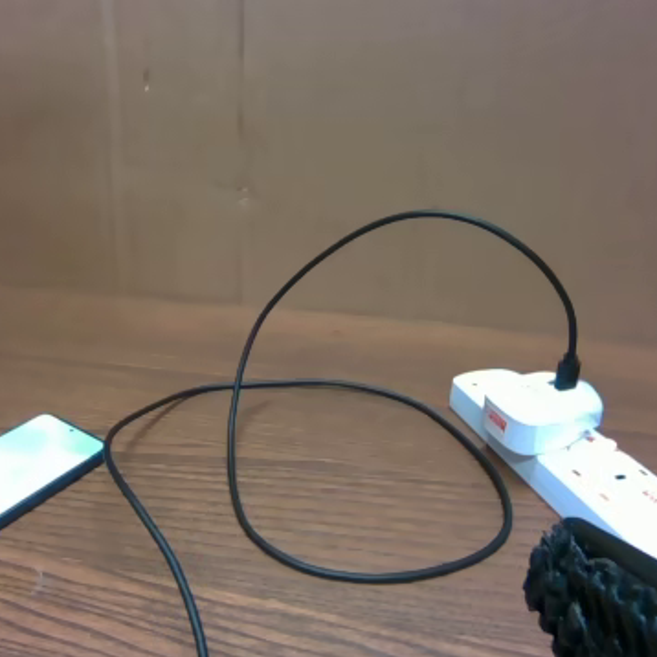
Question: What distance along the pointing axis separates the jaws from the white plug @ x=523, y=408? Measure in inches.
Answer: ~9.7 in

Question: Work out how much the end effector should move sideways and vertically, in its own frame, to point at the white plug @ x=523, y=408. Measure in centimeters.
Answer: 16.4 cm right, 12.9 cm down

